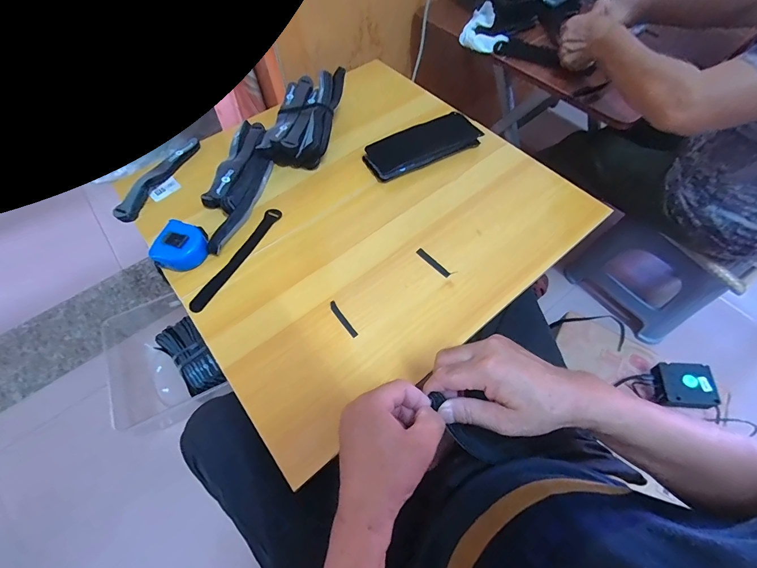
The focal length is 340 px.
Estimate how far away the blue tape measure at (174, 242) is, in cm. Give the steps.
Edges: (148, 251), (208, 251)
True size ≈ 8.7 cm
Size in the image = 208 − 148 = 60 px
Depth = focal length × true size / size in the image = 340 × 8.7 / 60 = 49.3 cm
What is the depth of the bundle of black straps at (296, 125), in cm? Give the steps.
Edges: (338, 67), (289, 167)
True size ≈ 20.1 cm
Size in the image = √((338 − 289)² + (167 − 67)²) = 111 px
Depth = focal length × true size / size in the image = 340 × 20.1 / 111 = 61.6 cm
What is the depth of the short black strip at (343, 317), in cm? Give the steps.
Edges: (330, 302), (355, 337)
True size ≈ 5.9 cm
Size in the image = √((355 − 330)² + (337 − 302)²) = 43 px
Depth = focal length × true size / size in the image = 340 × 5.9 / 43 = 46.7 cm
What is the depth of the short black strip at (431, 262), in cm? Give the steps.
Edges: (417, 249), (449, 276)
True size ≈ 6.1 cm
Size in the image = √((449 − 417)² + (276 − 249)²) = 42 px
Depth = focal length × true size / size in the image = 340 × 6.1 / 42 = 49.4 cm
